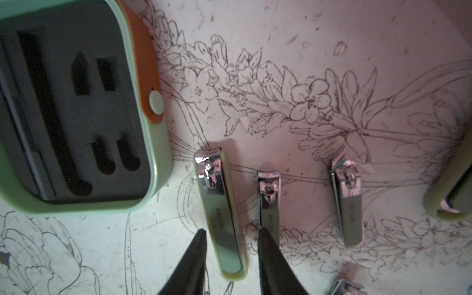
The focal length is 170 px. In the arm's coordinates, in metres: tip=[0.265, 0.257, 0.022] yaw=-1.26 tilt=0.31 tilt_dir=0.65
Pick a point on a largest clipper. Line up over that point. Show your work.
Largest clipper: pixel (217, 204)
Spot straight below the gripper: (234, 233)
Offset right in the picture ≈ -0.010 m
Offset up in the picture ≈ 0.019 m
Picture right, in the arm's axes = (cos(yaw), sin(yaw)) = (cos(-1.26), sin(-1.26)) = (0.306, -0.952)
Picture up, in the arm's axes = (-sin(yaw), cos(yaw)) = (0.952, 0.306)
Move = offset right × picture right + offset up × picture up = -0.010 × (0.306, -0.952) + 0.019 × (0.952, 0.306) = (0.015, 0.015) m
Target = tip + move = (0.265, 0.257) + (0.015, 0.015) = (0.280, 0.272) m
Length of the move = √(0.015² + 0.015²) = 0.021 m
Lined up before the move (within 0.02 m)? 0.021 ≥ 0.02, so no
